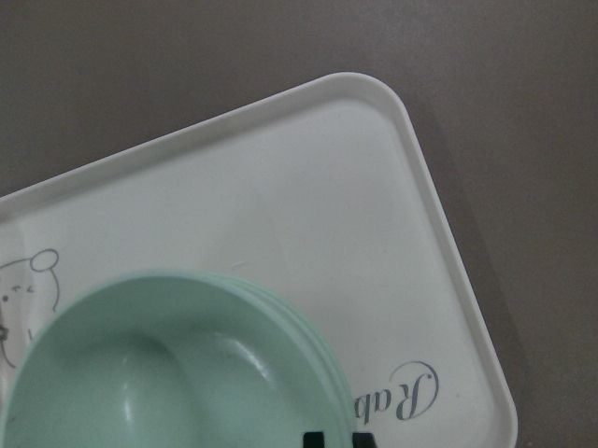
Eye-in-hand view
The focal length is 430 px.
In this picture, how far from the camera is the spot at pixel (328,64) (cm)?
The depth is 24.6 centimetres.
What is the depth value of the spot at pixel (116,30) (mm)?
The spot at pixel (116,30) sits about 266 millimetres away.
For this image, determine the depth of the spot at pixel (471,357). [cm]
Looks like 22.2 centimetres.
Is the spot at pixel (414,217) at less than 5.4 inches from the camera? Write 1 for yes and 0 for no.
0
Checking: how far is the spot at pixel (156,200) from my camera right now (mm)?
About 253 millimetres.
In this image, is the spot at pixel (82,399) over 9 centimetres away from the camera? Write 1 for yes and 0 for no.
1
